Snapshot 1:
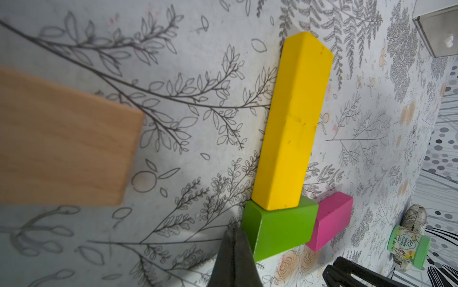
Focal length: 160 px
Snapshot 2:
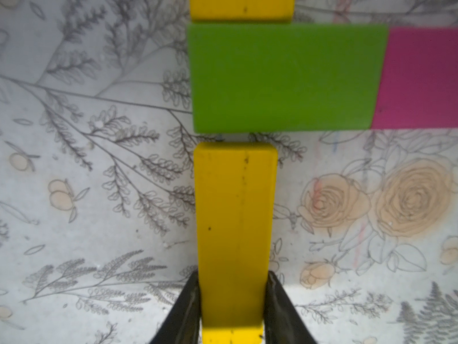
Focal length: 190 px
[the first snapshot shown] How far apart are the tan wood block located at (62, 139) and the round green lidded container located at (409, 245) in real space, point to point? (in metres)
0.632 meters.
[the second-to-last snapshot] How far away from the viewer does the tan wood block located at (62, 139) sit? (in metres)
0.041 meters.
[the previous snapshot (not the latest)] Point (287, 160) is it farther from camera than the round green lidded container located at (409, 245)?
Nope.
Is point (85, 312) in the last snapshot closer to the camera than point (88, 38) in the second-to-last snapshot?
Nope.
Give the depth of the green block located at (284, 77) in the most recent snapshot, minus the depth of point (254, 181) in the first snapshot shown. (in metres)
-0.040 meters.
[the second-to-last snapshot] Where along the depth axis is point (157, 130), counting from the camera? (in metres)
0.064 meters.
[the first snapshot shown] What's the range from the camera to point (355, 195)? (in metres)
0.203 meters.
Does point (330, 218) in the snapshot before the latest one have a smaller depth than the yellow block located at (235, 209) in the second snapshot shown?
Nope.
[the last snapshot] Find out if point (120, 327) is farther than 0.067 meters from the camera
Yep.
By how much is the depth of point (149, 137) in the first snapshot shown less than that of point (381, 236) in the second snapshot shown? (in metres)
0.033 meters.
